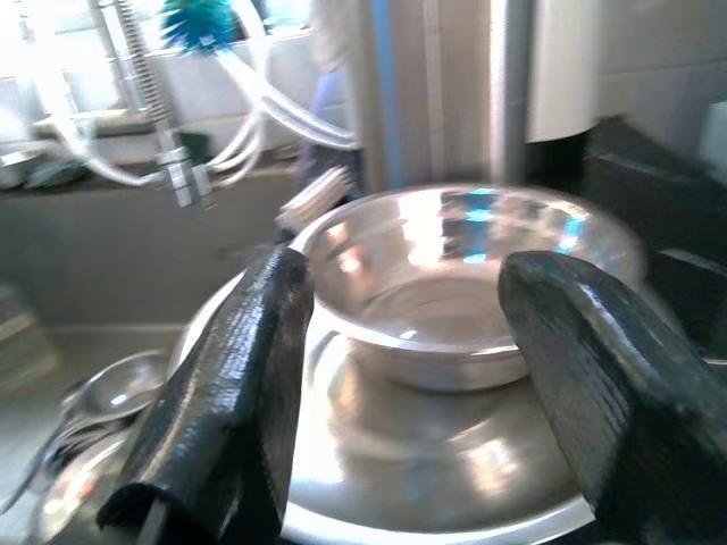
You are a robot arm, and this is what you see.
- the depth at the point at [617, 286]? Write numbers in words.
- seven centimetres
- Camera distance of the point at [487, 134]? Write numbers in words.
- twenty-six centimetres
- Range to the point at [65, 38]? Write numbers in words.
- fifty centimetres
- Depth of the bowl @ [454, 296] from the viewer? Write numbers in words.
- twenty centimetres
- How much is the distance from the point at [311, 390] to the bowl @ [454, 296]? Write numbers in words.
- eight centimetres
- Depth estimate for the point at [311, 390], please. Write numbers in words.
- nineteen centimetres
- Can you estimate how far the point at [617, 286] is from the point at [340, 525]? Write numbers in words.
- ten centimetres
